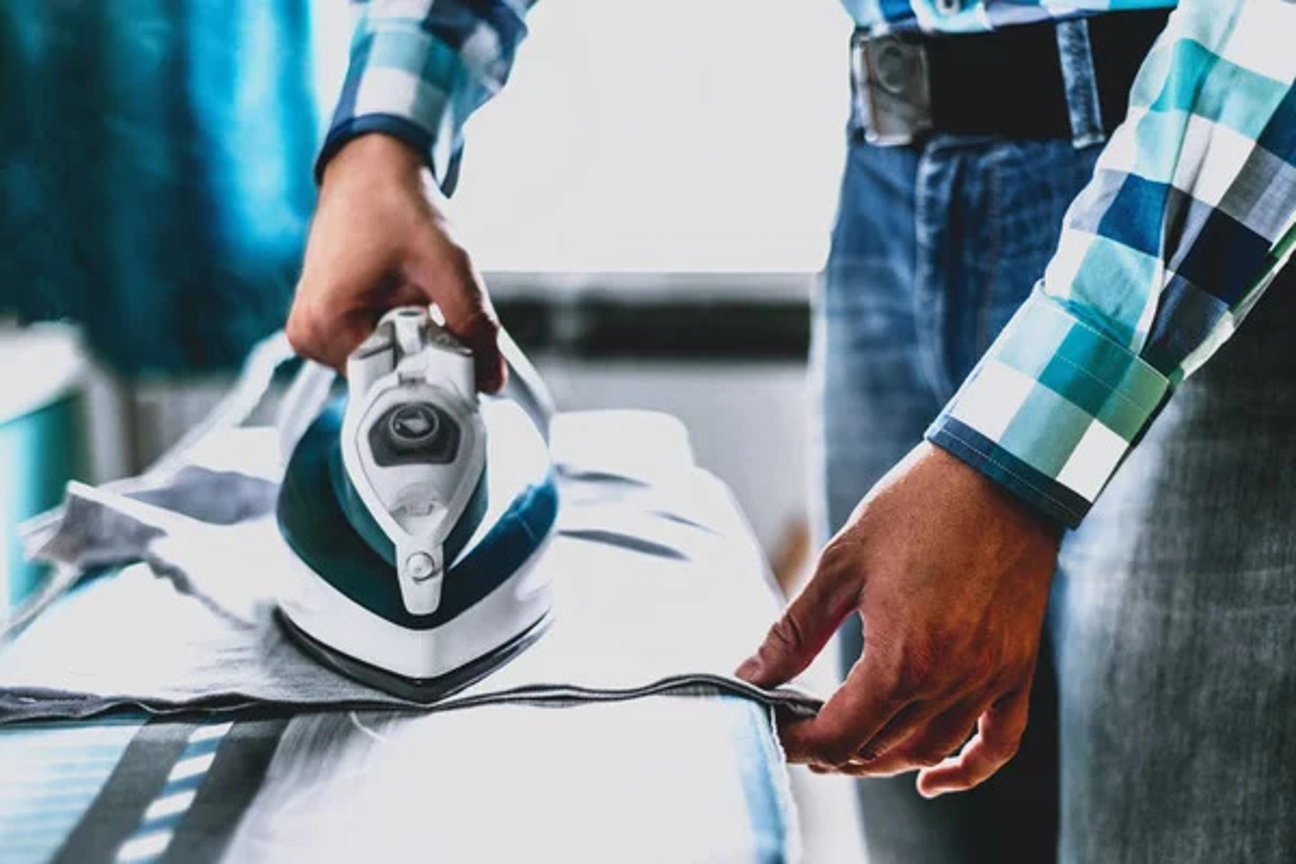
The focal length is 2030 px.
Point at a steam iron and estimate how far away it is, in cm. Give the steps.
Position in the image: (415, 515)
Opposite edges: (415, 307), (415, 700)
Apparent size = 700 − 307 = 393 px
Real size ≈ 16.8 cm
Depth = focal length × real size ÷ apparent size = 2030 × 16.8 ÷ 393 = 86.8 cm
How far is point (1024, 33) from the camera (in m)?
0.873
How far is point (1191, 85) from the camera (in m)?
0.749
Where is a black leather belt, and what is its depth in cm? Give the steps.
Position in the image: (992, 78)
Opposite edges: (856, 96), (1148, 52)
Apparent size = √((1148 − 856)² + (96 − 52)²) = 295 px
Real size ≈ 13.1 cm
Depth = focal length × real size ÷ apparent size = 2030 × 13.1 ÷ 295 = 90.1 cm
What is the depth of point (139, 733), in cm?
80.4
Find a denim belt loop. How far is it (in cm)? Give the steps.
Position in the image: (1081, 83)
Opposite edges: (1070, 20), (1087, 145)
Apparent size = √((1087 − 1070)² + (145 − 20)²) = 126 px
Real size ≈ 5.4 cm
Depth = focal length × real size ÷ apparent size = 2030 × 5.4 ÷ 126 = 87.0 cm
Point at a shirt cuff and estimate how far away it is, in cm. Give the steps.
Position in the image: (1050, 409)
Opposite edges: (968, 463), (1137, 357)
Apparent size = √((1137 − 968)² + (463 − 357)²) = 199 px
Real size ≈ 7.5 cm
Depth = focal length × real size ÷ apparent size = 2030 × 7.5 ÷ 199 = 76.5 cm
